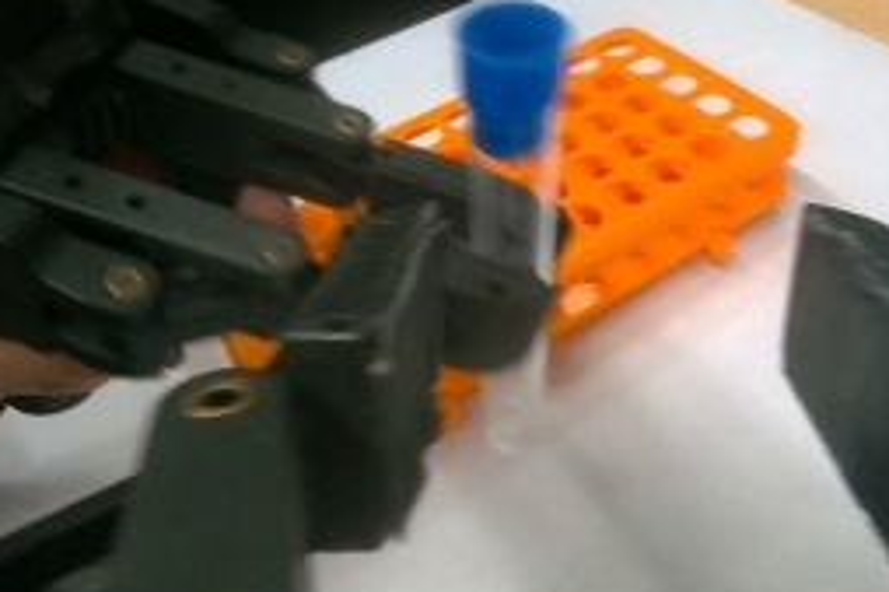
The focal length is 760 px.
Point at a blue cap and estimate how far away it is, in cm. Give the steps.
Pixel: (512, 33)
Edges: (514, 1), (514, 155)
Size in pixels = 155 − 1 = 154 px
Real size ≈ 2.2 cm
Depth = focal length × real size ÷ size in pixels = 760 × 2.2 ÷ 154 = 10.9 cm
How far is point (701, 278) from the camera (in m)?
0.331
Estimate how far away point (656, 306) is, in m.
0.322
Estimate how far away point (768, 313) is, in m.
0.313
